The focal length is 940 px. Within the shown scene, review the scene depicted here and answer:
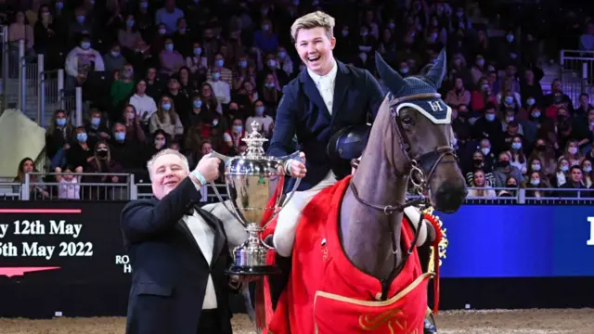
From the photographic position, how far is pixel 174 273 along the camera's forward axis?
4477 mm

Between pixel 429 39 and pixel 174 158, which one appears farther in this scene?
pixel 429 39

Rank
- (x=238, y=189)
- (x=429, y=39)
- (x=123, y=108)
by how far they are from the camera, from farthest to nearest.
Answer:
(x=429, y=39)
(x=123, y=108)
(x=238, y=189)

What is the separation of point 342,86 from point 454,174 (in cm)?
135

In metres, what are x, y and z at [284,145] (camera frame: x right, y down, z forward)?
(-0.07, -0.11, 4.95)

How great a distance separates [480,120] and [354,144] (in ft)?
32.8

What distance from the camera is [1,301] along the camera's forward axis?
32.7 ft

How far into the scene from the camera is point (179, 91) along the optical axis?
13008 mm

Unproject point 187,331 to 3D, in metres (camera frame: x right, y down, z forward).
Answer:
(-0.51, 0.78, 4.43)

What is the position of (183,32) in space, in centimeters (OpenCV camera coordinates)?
(-175, -208, 1446)

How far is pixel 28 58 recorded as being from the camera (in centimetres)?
1317

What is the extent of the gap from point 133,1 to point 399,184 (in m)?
11.6

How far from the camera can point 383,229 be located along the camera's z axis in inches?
165

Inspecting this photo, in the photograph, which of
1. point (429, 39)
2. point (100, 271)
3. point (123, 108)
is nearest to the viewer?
point (100, 271)

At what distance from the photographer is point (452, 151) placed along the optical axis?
381 centimetres

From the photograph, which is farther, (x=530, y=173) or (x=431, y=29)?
(x=431, y=29)

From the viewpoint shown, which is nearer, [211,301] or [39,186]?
[211,301]

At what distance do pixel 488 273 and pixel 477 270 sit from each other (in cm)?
15

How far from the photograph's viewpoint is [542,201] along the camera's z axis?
37.0ft

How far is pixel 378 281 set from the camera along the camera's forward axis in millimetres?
4215

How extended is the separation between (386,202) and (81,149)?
7.52 metres

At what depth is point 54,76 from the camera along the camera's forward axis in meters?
13.4

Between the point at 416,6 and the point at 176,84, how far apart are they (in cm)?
639
